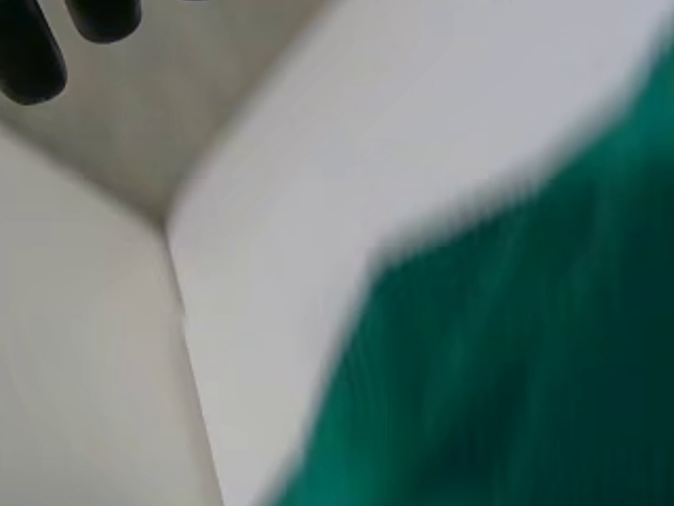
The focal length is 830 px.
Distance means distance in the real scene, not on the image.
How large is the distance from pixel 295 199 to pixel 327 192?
3.4 cm

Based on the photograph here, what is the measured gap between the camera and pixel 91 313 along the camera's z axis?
45.6 centimetres

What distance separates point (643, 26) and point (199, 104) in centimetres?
38.3

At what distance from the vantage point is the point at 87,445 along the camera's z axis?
0.364 m

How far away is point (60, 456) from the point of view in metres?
0.350

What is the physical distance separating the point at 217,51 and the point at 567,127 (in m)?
0.360

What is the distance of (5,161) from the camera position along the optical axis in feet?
1.819

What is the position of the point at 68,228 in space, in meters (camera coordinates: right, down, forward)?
(-0.173, -0.015, 0.539)

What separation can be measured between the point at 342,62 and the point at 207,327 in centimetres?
19.8

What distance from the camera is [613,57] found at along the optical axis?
32.9 centimetres

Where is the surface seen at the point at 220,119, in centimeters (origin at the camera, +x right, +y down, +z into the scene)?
(-9.0, -10.3, 64.5)

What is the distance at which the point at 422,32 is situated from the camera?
0.477 m

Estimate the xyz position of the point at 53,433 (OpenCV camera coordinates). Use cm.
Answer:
(-12.3, 7.8, 35.7)

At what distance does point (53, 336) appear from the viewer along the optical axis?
1.357ft

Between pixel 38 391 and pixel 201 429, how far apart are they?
0.090m

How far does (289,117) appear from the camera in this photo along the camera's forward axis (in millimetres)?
568

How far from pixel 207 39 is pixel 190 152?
0.088 metres

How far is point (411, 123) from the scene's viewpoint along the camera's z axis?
16.86 inches
